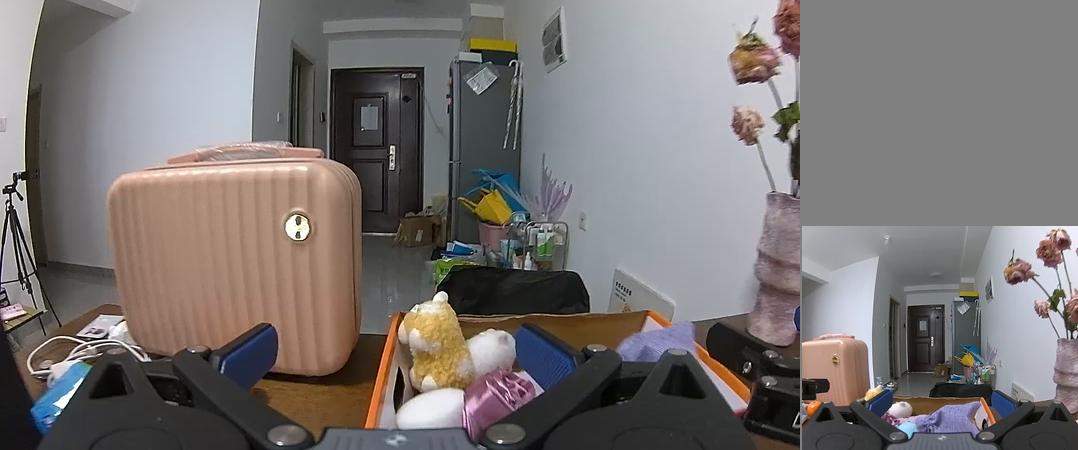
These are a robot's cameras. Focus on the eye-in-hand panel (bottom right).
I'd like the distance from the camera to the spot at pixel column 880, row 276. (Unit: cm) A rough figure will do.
About 279 cm.
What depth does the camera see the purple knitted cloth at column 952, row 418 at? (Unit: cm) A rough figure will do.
About 23 cm.
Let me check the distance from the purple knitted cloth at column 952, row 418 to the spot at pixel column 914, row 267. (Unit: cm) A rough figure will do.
About 361 cm.
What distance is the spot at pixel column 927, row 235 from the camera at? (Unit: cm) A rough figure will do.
About 209 cm.
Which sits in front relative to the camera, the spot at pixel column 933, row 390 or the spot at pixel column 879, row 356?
The spot at pixel column 933, row 390.
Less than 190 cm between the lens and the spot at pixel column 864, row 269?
No.
